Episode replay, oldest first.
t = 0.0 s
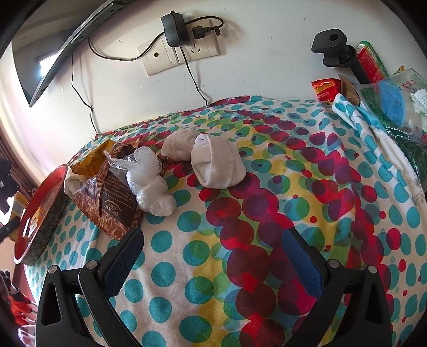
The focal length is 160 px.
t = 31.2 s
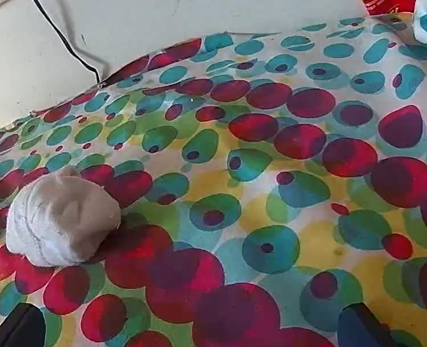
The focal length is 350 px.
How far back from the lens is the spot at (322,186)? approximately 15.7 cm
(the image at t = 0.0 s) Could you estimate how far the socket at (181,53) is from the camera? approximately 25.8 cm
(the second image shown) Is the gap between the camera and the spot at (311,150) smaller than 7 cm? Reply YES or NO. NO
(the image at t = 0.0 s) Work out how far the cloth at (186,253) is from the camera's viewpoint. approximately 13.5 cm
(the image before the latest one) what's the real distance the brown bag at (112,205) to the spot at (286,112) approximately 30.2 cm
